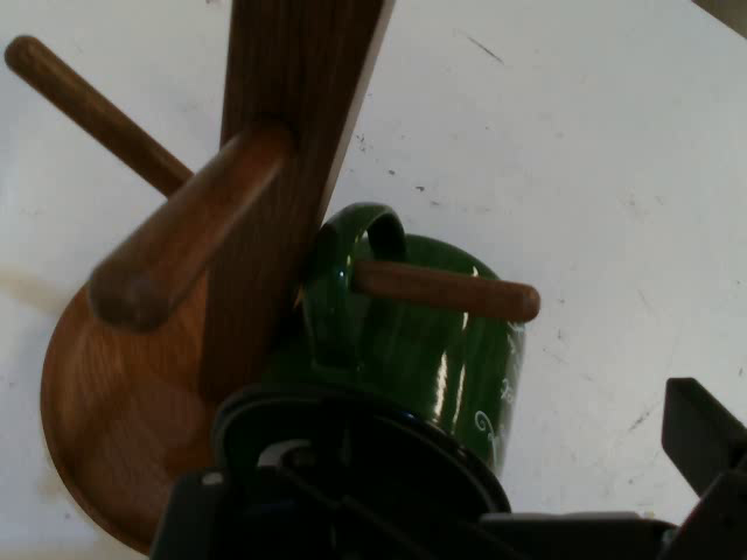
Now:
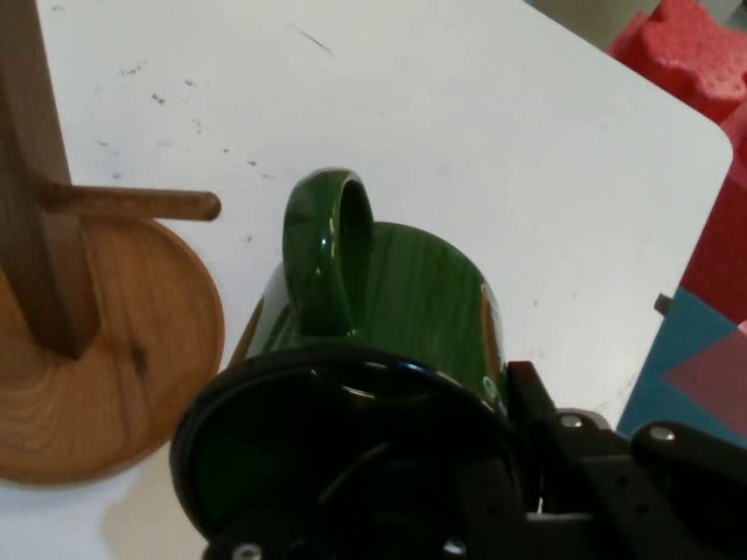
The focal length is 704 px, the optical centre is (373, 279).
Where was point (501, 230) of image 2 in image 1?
[697, 282]
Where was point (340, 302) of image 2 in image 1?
moved
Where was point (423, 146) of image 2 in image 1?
[606, 177]
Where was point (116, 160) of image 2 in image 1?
hidden
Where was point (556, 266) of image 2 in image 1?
out of view
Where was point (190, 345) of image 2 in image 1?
hidden
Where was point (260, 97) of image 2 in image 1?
[428, 112]
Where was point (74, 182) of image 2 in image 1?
hidden
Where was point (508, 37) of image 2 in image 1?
[695, 55]
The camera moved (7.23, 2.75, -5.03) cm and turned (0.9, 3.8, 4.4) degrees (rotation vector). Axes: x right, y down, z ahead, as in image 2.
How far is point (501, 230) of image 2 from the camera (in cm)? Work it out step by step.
In image 1: (697, 282)
Lens distortion: small
Without the rotation = (697, 282) rotated by (-0.9, -3.8, -4.4) degrees = (642, 270)
Parallax in x = 642 - 501 = 141 px
Pixels from centre = 642 - 373 = 269 px
Depth = (focal length × move right - pixels from centre × move ahead) / parallax = (704 × 7.23 - 269 × (-5.03)) / 141 = (5089.92 - (-1353.07)) / 141 = 6442.99 / 141 = 45.7 cm
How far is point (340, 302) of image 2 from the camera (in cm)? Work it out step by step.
In image 1: it moved, so can't triangulate
Depth ≈ 13.7 cm
